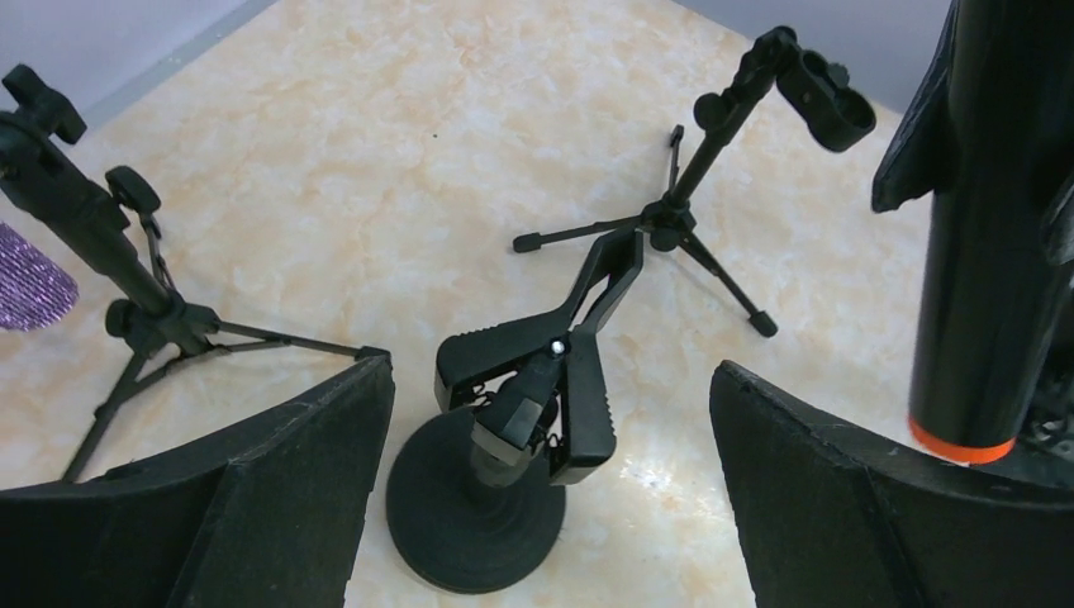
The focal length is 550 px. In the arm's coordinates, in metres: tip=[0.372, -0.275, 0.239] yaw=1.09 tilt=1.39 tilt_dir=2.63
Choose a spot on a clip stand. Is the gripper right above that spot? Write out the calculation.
Clip stand: at (811, 81)
Where the gripper would land: (545, 375)
Offset right in the image ≈ 0.147 m
Offset up in the image ≈ 0.187 m
Image right, in the arm's axes = (cos(yaw), sin(yaw)) = (cos(1.09), sin(1.09)) = (0.462, 0.887)
Image up, in the arm's axes = (-sin(yaw), cos(yaw)) = (-0.887, 0.462)
Move = offset right × image right + offset up × image up = 0.147 × (0.462, 0.887) + 0.187 × (-0.887, 0.462) = (-0.098, 0.217) m
Goal = tip + move = (0.372, -0.275) + (-0.098, 0.217) = (0.274, -0.058) m
Distance to move = √((-0.098)² + 0.217²) = 0.238 m
Lined up (within 0.02 m)? 0.238 ≥ 0.02, so no
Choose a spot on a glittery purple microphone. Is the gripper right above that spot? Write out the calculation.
Glittery purple microphone: at (38, 290)
Where the gripper would land: (545, 375)
Offset right in the image ≈ -0.233 m
Offset up in the image ≈ 0.081 m
Image right, in the arm's axes = (cos(yaw), sin(yaw)) = (cos(1.09), sin(1.09)) = (0.462, 0.887)
Image up, in the arm's axes = (-sin(yaw), cos(yaw)) = (-0.887, 0.462)
Move = offset right × image right + offset up × image up = -0.233 × (0.462, 0.887) + 0.081 × (-0.887, 0.462) = (-0.179, -0.169) m
Goal = tip + move = (0.372, -0.275) + (-0.179, -0.169) = (0.193, -0.444) m
Distance to move = √((-0.179)² + (-0.169)²) = 0.246 m
Lined up (within 0.02 m)? 0.246 ≥ 0.02, so no
